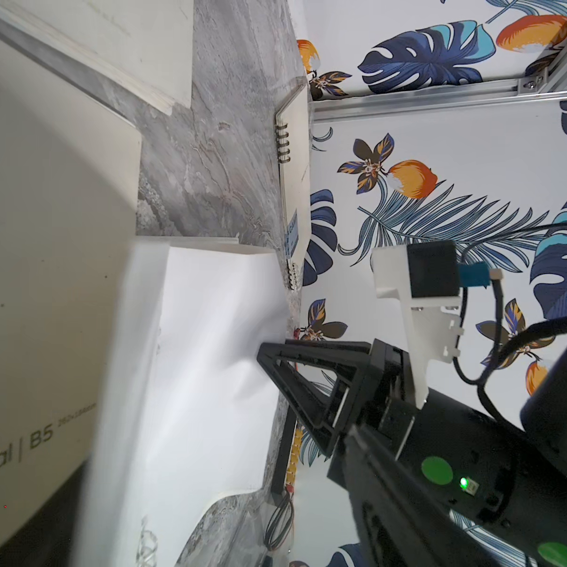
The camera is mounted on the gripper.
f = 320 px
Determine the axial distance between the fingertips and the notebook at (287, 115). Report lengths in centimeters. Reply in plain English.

39.2 cm more.

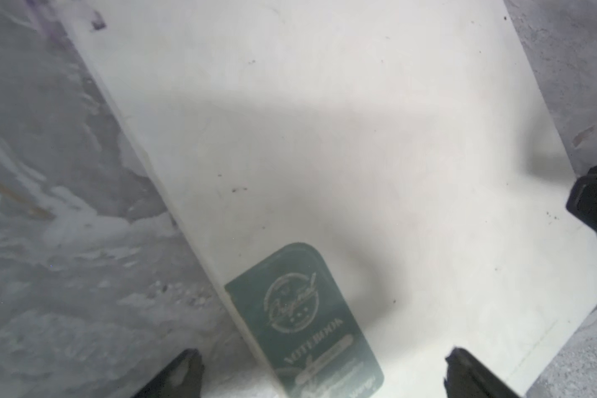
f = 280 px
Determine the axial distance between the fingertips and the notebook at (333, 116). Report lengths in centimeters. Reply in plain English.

5.4 cm more.

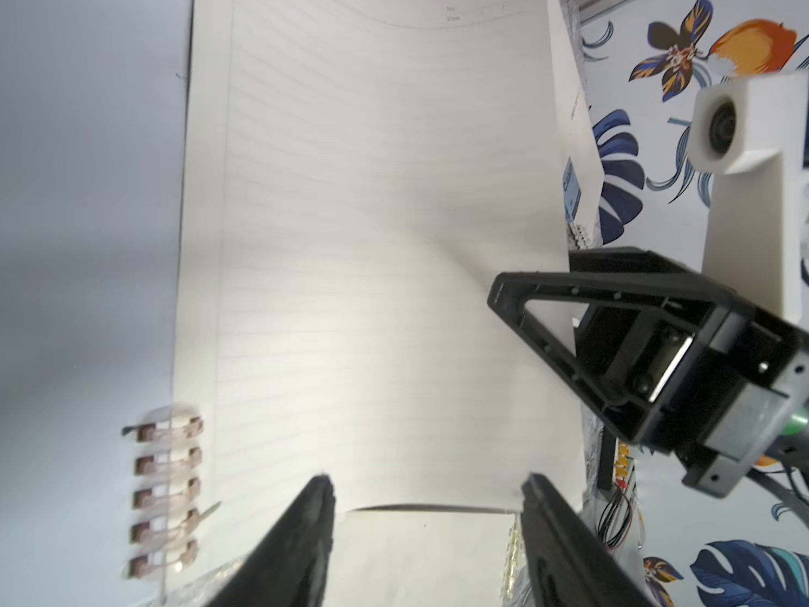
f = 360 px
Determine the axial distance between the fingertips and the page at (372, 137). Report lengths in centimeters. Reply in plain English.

14.7 cm more.

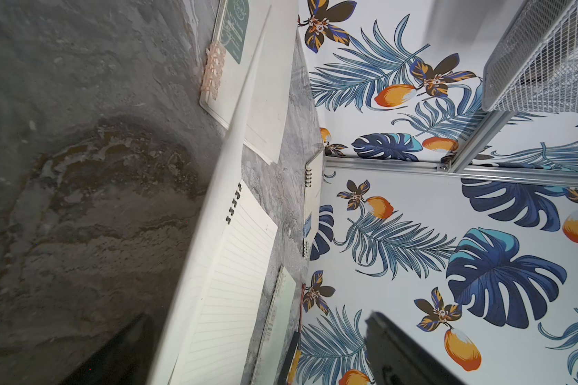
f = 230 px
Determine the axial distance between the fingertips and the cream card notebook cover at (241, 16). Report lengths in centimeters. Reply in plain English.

23.9 cm more.

